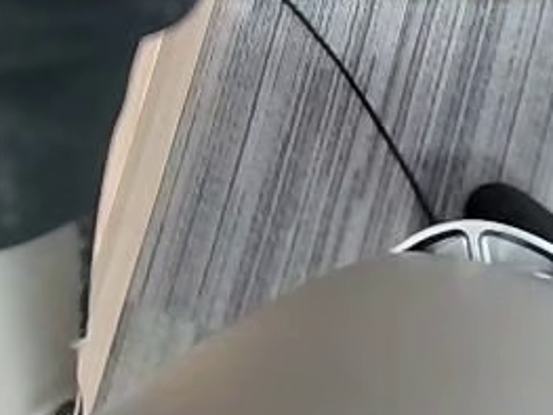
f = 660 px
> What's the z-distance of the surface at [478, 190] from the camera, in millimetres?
623 millimetres
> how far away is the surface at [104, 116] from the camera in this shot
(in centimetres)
7.4 centimetres
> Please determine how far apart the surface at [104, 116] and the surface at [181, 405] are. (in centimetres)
6.8 centimetres
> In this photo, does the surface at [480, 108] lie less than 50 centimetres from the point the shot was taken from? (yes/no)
No
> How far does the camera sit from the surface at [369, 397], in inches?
5.4 inches
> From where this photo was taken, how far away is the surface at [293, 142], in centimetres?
67.9 centimetres
